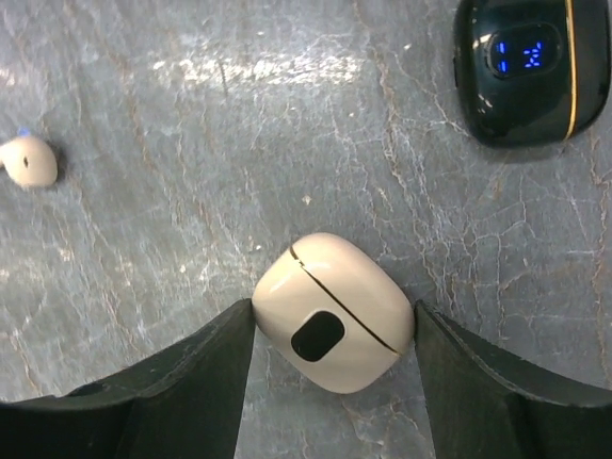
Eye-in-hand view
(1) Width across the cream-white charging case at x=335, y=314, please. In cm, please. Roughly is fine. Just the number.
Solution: 5
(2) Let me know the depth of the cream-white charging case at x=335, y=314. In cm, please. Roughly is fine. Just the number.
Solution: 13
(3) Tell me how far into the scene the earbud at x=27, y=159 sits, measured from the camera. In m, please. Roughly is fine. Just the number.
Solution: 0.14
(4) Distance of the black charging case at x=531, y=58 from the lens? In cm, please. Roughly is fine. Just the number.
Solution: 12
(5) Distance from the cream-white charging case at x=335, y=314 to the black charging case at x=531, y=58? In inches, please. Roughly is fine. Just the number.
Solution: 4
